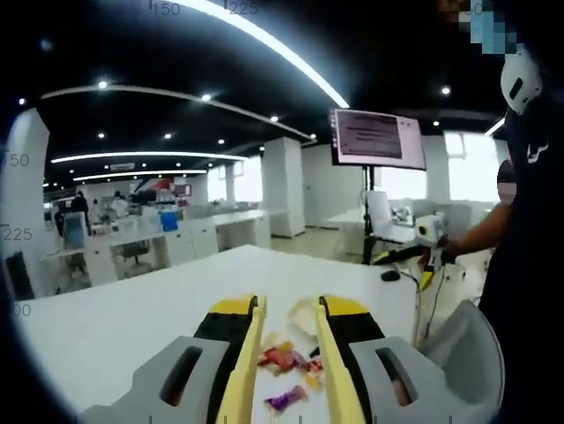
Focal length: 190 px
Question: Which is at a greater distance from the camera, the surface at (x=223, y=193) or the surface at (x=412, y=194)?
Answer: surface at (x=223, y=193)

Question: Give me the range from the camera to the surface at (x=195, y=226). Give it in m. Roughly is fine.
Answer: 2.5

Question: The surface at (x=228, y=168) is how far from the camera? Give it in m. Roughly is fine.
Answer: 6.1

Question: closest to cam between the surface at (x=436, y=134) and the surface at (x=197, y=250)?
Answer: surface at (x=197, y=250)

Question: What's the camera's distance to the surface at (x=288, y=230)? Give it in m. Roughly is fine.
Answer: 4.6

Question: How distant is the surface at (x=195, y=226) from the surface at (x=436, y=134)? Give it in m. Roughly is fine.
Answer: 5.5

